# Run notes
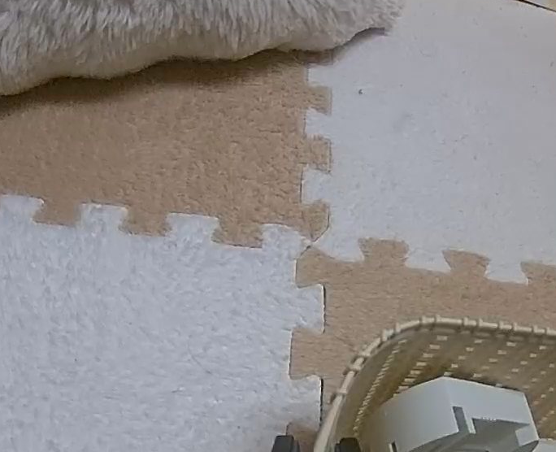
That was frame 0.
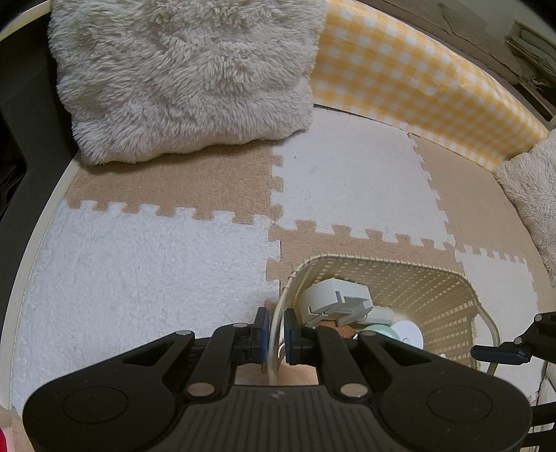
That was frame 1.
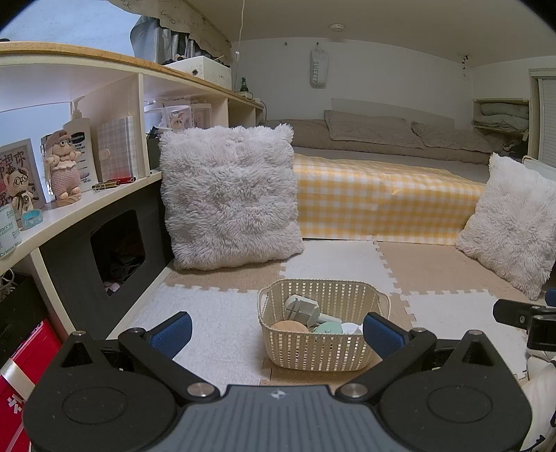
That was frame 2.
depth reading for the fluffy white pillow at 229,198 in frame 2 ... 24 inches
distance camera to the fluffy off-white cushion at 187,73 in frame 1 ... 8 inches
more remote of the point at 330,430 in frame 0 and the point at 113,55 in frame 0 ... the point at 113,55 in frame 0
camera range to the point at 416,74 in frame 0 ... 16 inches
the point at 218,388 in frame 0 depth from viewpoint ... 10 inches
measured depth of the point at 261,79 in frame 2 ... 70 inches
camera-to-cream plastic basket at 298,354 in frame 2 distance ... 14 inches
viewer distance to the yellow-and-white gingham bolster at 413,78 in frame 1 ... 13 inches
